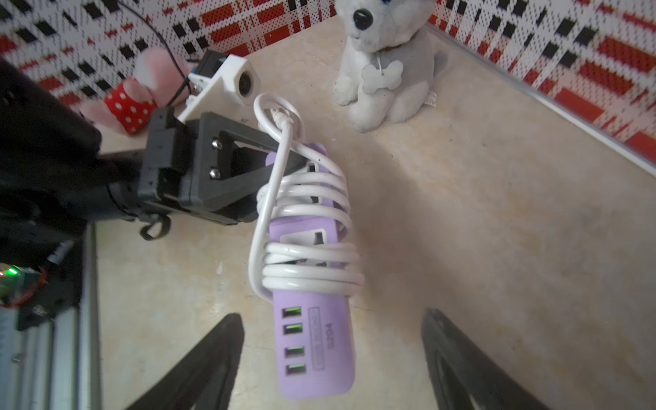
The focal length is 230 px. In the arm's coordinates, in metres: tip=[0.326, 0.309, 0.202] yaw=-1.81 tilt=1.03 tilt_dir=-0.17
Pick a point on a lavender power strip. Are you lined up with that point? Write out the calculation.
Lavender power strip: pixel (311, 316)
Spot straight below the gripper: (339, 339)
Gap right in the picture: about -0.017 m
Gap up in the picture: about 0.010 m
Picture right, in the arm's axes = (cos(yaw), sin(yaw)) = (cos(-1.81), sin(-1.81)) = (-0.237, -0.972)
Picture up, in the arm's axes = (-sin(yaw), cos(yaw)) = (0.972, -0.237)
Move = gap right * picture right + gap up * picture up = -0.017 * (-0.237, -0.972) + 0.010 * (0.972, -0.237) = (0.014, 0.014) m
Goal = tip + move = (0.326, 0.309) + (0.014, 0.014) = (0.340, 0.323) m
Distance to move = sqrt(0.014^2 + 0.014^2) = 0.01980 m
Lined up (within 0.02 m)? 0.01980 < 0.02, so yes
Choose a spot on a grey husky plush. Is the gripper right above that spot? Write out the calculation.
Grey husky plush: pixel (388, 67)
Spot straight below the gripper: (339, 339)
Gap right in the picture: about 0.064 m
Gap up in the picture: about 0.285 m
Picture right, in the arm's axes = (cos(yaw), sin(yaw)) = (cos(-1.81), sin(-1.81)) = (-0.237, -0.972)
Picture up, in the arm's axes = (-sin(yaw), cos(yaw)) = (0.972, -0.237)
Move = gap right * picture right + gap up * picture up = 0.064 * (-0.237, -0.972) + 0.285 * (0.972, -0.237) = (0.262, -0.130) m
Goal = tip + move = (0.326, 0.309) + (0.262, -0.130) = (0.588, 0.179) m
Distance to move = sqrt(0.262^2 + (-0.130)^2) = 0.292 m
Lined up (within 0.02 m)? 0.292 >= 0.02, so no
